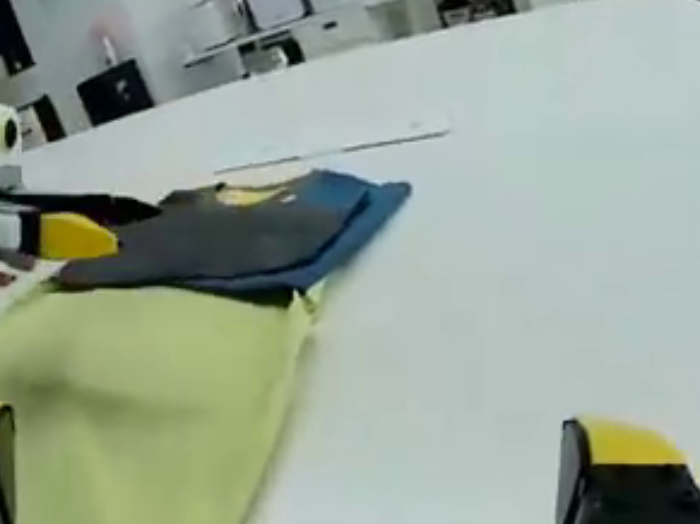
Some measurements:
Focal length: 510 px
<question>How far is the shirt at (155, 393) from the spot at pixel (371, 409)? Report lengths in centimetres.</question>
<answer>Around 13.0 cm.</answer>
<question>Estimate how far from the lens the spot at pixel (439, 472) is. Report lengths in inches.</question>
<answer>The spot at pixel (439, 472) sits about 7.7 in away.</answer>
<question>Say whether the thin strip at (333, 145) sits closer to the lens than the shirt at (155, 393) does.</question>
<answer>No</answer>
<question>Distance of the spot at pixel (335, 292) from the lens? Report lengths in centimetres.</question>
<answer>The camera is 32.5 cm from the spot at pixel (335, 292).</answer>
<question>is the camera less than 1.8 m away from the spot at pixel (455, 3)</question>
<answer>No</answer>
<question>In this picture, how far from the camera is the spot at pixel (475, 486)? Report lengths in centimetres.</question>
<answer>I'd say 18.4 cm.</answer>
